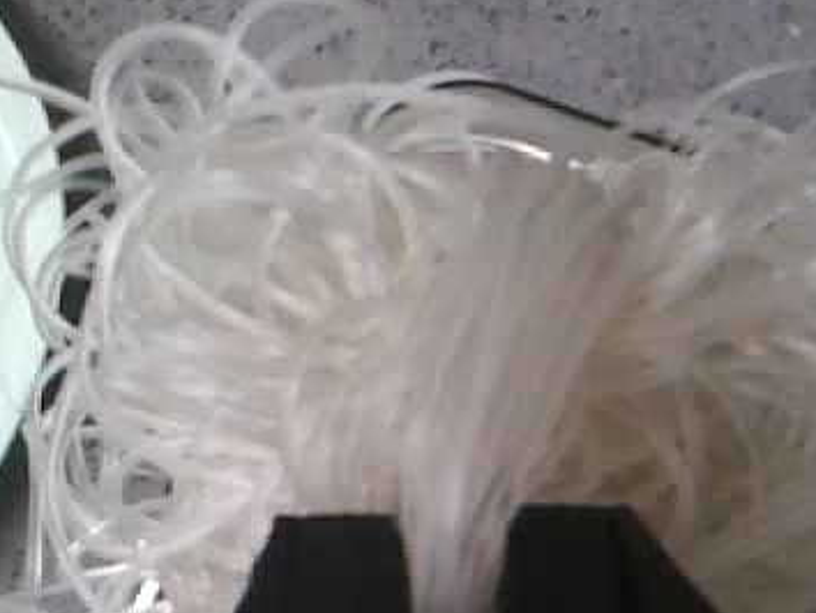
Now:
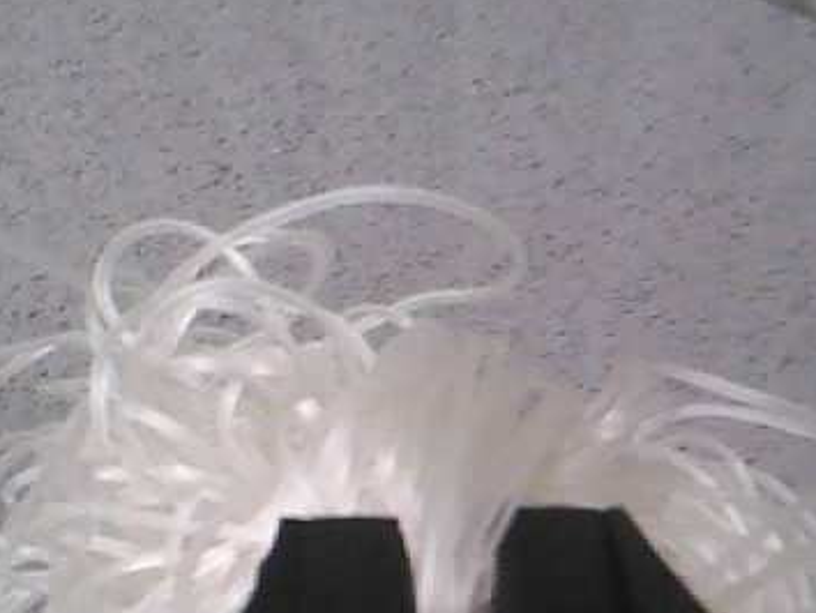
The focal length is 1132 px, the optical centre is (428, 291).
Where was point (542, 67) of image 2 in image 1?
out of view
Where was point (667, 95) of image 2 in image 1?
out of view
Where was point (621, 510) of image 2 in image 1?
on the gripper
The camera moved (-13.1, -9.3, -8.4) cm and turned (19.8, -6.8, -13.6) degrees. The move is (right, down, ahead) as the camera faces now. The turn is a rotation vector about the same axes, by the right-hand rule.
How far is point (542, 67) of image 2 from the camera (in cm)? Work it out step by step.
In image 1: out of view, so can't triangulate
Estimated depth ≈ 52.7 cm
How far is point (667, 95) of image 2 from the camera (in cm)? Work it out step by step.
In image 1: out of view, so can't triangulate
Estimated depth ≈ 51.6 cm
